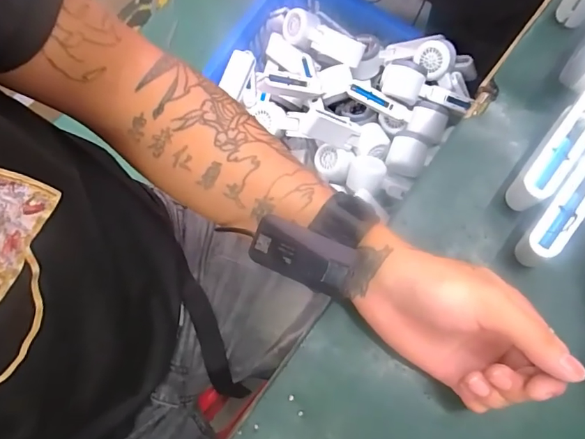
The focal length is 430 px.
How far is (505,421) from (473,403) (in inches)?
2.43

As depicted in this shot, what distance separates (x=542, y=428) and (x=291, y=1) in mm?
761

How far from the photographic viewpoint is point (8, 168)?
0.228m

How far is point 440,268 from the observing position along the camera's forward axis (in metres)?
0.266

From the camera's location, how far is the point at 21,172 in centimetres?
23.5

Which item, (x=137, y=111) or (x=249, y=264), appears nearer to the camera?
(x=137, y=111)

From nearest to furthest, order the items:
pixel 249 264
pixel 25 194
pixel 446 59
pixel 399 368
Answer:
pixel 25 194
pixel 399 368
pixel 249 264
pixel 446 59

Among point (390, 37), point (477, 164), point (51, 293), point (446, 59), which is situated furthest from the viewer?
point (390, 37)

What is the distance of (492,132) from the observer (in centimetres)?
36.3

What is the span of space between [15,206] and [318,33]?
641 mm

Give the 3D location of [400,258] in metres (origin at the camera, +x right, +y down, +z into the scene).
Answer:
(0.071, 0.026, 0.279)

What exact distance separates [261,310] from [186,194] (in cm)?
17.5

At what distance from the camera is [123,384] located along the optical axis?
37.8 cm

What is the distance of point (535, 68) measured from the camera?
1.243 ft

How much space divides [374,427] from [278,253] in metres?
0.149

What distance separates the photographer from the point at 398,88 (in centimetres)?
67.1

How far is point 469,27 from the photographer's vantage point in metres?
0.673

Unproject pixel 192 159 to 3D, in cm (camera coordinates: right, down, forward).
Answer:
(-6.9, -4.0, 31.2)

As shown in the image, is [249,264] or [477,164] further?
[249,264]

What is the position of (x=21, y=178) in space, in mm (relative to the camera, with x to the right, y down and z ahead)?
(-138, -20, 236)

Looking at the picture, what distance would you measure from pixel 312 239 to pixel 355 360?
0.108 m

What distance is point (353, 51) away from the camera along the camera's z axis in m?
0.730

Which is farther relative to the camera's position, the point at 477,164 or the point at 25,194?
the point at 477,164
